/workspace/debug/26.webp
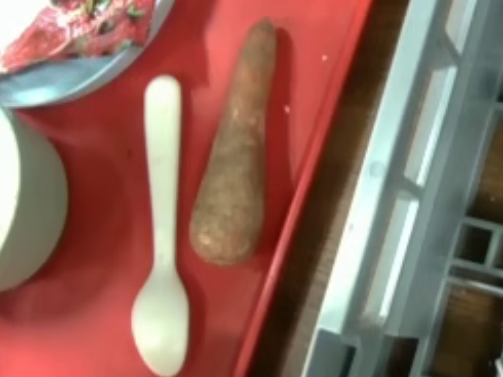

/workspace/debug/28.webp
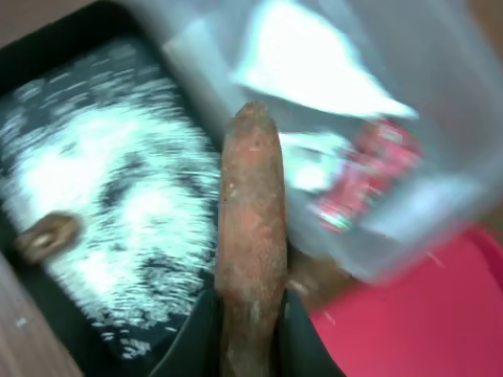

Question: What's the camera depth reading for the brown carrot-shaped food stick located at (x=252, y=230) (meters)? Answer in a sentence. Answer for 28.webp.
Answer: That's 0.090 metres.

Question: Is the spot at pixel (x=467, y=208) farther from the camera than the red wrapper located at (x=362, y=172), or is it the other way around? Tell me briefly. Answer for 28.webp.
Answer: The red wrapper located at (x=362, y=172).

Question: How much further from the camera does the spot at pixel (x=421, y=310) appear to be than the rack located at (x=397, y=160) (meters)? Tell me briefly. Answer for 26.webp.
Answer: Roughly 0.048 metres farther from the camera.

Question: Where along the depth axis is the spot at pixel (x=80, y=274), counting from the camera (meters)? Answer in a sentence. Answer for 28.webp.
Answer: The depth is 0.284 metres.

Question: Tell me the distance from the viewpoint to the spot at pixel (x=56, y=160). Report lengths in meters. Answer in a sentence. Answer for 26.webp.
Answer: It's about 0.397 metres away.

